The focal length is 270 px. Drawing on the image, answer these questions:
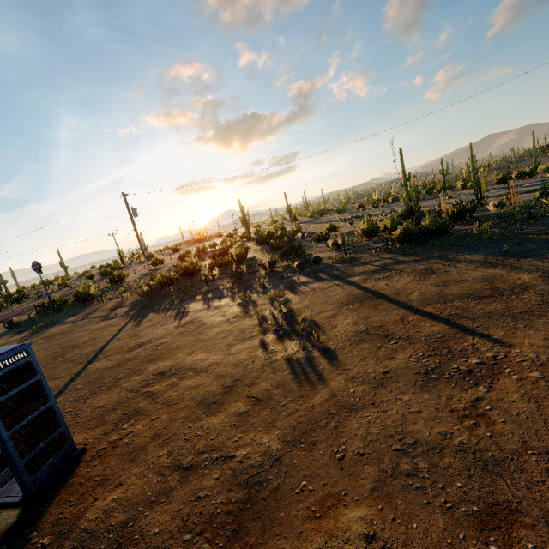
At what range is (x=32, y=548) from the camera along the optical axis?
13.6ft

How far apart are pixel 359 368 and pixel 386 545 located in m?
3.58

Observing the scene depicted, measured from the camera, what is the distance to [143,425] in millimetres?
6434

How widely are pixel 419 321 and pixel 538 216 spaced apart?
15.3 metres

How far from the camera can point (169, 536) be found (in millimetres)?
3846

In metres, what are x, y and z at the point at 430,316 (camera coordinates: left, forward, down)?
(-4.66, 8.21, 1.24)

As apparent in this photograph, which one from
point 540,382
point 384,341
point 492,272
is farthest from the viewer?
point 492,272

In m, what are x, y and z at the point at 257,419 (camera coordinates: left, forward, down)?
(0.35, 5.74, 3.02)

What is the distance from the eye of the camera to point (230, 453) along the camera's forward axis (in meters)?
5.01

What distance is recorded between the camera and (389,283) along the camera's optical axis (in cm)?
1200

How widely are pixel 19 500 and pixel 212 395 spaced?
3.74 metres

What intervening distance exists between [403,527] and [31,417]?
21.2 ft

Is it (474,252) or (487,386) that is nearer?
(487,386)

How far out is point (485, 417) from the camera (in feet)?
14.6

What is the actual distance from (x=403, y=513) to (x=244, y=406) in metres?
3.63

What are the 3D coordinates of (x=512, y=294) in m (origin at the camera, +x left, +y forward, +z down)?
(-7.26, 8.38, 0.62)

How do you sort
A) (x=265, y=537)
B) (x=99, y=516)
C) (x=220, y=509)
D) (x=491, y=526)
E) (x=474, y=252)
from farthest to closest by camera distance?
(x=474, y=252)
(x=99, y=516)
(x=220, y=509)
(x=265, y=537)
(x=491, y=526)

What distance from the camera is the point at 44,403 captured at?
5.47 m

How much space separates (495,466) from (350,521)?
2084mm

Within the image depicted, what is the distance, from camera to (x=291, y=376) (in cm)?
693

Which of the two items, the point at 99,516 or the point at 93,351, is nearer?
the point at 99,516

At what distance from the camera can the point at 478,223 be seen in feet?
55.1

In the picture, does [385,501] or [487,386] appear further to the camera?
[487,386]
